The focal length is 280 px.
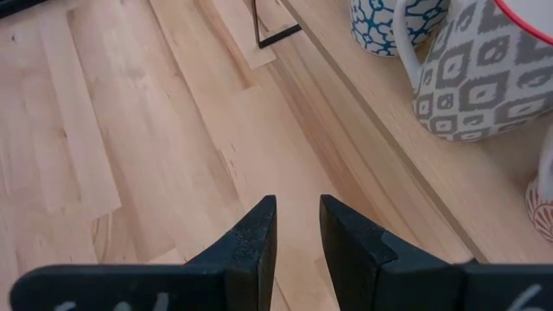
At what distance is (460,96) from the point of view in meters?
0.160

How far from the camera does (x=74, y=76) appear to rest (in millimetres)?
426

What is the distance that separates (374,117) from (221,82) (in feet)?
0.842

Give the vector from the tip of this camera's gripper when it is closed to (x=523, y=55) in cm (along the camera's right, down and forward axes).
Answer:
(9.8, -6.3, 1.1)

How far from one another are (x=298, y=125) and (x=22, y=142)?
39.3 cm

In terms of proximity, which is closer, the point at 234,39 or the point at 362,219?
the point at 362,219

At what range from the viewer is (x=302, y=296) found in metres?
0.307

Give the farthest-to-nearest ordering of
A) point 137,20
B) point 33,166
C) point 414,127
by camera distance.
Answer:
point 137,20 → point 33,166 → point 414,127

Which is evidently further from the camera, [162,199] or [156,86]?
[156,86]

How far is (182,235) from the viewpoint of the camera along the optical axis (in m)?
0.337

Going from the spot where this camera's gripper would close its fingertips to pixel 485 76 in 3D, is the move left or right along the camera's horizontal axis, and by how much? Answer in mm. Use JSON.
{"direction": "right", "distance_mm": 96}

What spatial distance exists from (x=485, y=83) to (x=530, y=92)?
1.9 centimetres

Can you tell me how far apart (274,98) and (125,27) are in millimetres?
283

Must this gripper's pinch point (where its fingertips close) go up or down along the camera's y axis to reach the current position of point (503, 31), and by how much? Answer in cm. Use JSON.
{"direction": "up", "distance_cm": 7.3}

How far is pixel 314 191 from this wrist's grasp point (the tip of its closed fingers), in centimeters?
24.1

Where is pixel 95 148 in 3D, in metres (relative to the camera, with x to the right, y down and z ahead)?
(-0.247, -0.013, 0.383)

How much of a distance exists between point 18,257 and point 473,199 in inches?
19.05

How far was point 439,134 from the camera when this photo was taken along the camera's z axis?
202 millimetres

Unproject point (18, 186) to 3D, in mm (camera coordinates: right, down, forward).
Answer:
(-343, 38, 370)

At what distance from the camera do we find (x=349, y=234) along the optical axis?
73 millimetres

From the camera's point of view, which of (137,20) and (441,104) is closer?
(441,104)

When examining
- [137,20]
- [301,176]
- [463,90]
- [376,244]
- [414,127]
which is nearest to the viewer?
[376,244]

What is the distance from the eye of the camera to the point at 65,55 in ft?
1.447

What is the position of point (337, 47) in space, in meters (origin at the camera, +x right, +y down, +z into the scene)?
(0.054, -0.095, 0.238)

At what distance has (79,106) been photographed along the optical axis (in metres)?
0.407

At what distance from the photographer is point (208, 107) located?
15.51 inches

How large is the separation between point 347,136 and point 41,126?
435mm
